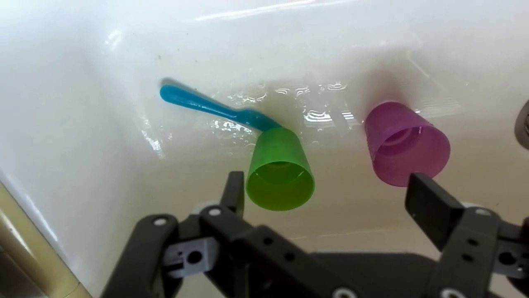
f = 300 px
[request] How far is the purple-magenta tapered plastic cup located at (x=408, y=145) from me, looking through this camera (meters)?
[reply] Around 0.366 meters
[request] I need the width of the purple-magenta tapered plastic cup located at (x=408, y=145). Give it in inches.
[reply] Around 3.9 inches
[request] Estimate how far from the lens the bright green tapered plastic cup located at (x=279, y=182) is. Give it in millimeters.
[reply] Around 377 millimeters
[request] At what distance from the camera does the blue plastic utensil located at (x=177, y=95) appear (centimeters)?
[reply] Around 36.0 centimeters
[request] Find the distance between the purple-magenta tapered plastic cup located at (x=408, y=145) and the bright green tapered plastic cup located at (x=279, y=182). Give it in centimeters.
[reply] Around 16.2 centimeters
